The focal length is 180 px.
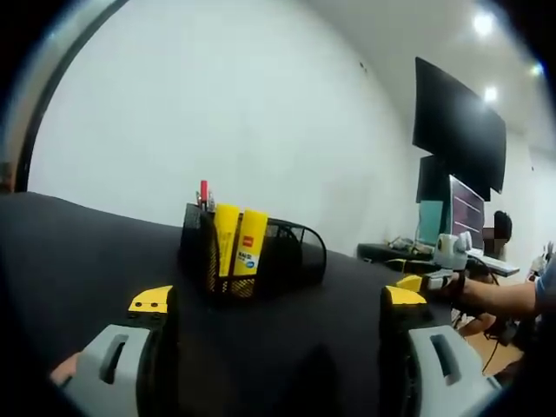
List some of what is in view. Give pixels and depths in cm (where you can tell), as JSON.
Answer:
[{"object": "large dark screen", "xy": [458, 129]}, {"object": "black mesh holder", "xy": [261, 259]}, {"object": "red-tipped pen", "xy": [204, 193], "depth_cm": 21.6}, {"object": "dark table", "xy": [78, 252]}, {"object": "seated person", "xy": [503, 227]}, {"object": "monitor", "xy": [466, 208]}]

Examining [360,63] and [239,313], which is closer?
[239,313]

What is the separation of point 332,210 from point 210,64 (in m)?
0.931

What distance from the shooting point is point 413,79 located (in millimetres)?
1364

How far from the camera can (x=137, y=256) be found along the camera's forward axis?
21.4 centimetres

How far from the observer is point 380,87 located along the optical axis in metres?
1.321

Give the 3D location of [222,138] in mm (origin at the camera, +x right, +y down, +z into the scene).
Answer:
(-207, -249, 585)

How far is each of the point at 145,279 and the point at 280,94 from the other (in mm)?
820

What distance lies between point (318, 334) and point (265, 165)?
2.104 feet

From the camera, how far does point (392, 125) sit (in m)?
1.455

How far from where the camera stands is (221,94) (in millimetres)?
544

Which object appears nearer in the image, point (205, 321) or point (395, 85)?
point (205, 321)

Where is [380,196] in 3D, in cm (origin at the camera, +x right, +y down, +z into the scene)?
(80.5, -10.9, 136.3)

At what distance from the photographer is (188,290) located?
0.185 m

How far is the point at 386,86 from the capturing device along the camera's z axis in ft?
4.674

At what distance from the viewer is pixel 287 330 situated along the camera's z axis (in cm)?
15.8

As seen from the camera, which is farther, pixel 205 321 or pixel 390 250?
pixel 390 250

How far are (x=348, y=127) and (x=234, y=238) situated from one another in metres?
1.106
